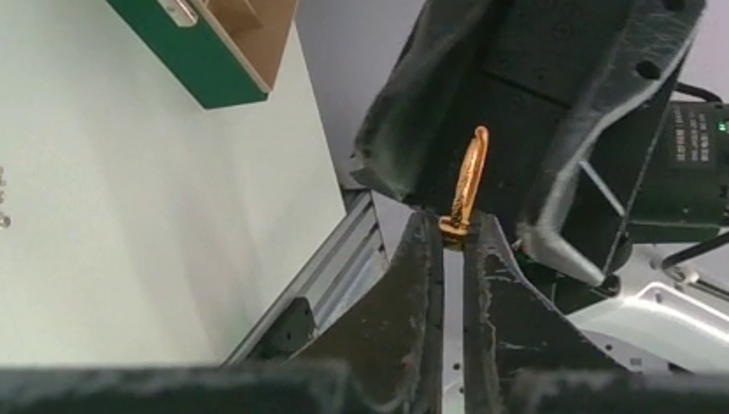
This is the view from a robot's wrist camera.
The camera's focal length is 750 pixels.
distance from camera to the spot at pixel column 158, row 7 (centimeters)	53.8
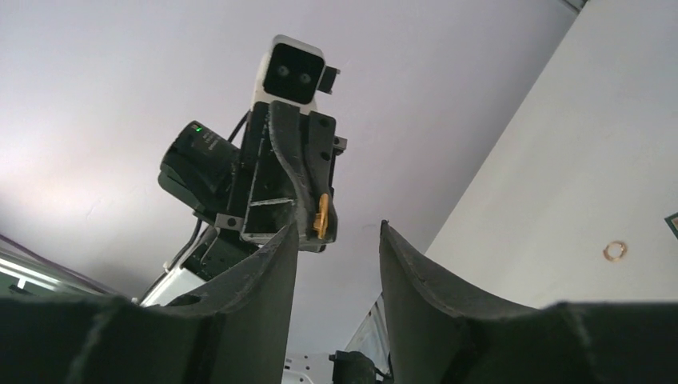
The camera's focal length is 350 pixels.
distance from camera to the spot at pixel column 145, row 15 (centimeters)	62.4
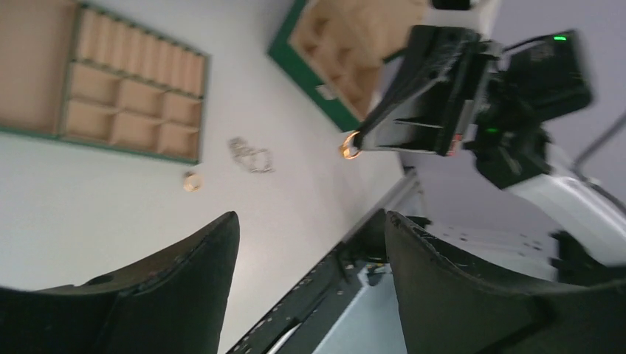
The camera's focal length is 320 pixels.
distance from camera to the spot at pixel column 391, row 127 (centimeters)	24.5
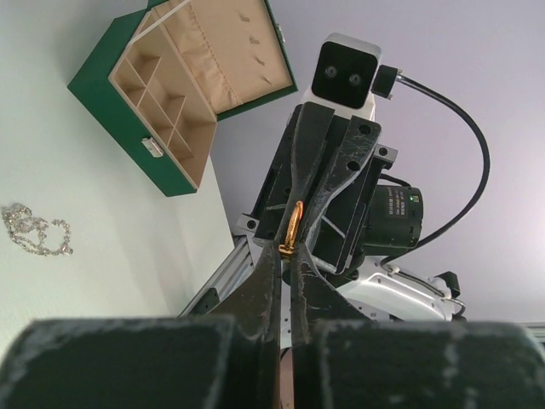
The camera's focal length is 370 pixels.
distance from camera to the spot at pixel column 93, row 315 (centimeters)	46.0
